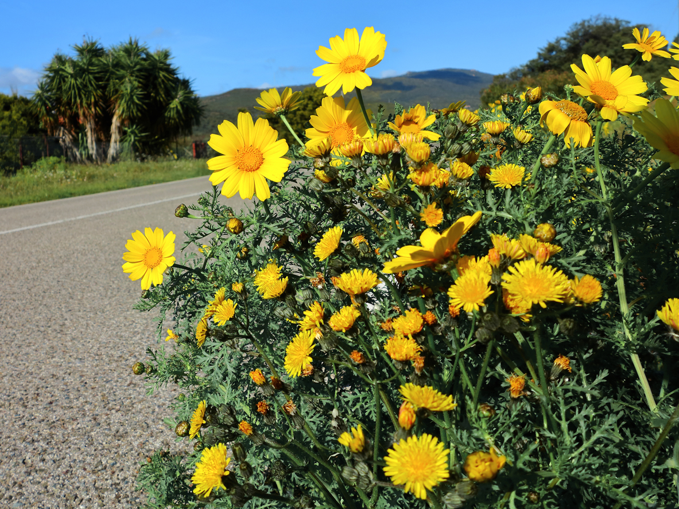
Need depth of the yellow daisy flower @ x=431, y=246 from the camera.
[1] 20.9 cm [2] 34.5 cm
2
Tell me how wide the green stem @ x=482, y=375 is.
0.4 cm
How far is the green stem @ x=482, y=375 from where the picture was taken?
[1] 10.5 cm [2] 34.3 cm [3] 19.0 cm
2
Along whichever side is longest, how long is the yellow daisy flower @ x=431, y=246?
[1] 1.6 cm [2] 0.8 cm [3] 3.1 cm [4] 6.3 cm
4
